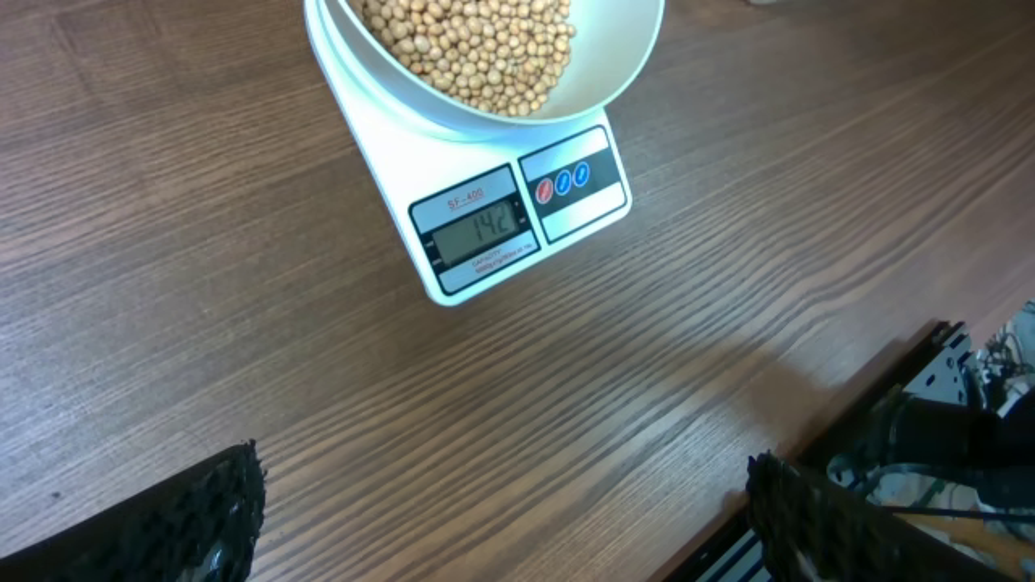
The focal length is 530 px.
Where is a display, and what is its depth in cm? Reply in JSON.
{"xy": [487, 227], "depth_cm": 30.1}
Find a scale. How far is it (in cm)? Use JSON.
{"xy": [502, 196], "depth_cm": 30.3}
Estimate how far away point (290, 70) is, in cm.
27.5
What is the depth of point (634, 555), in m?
0.363
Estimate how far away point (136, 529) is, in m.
0.065
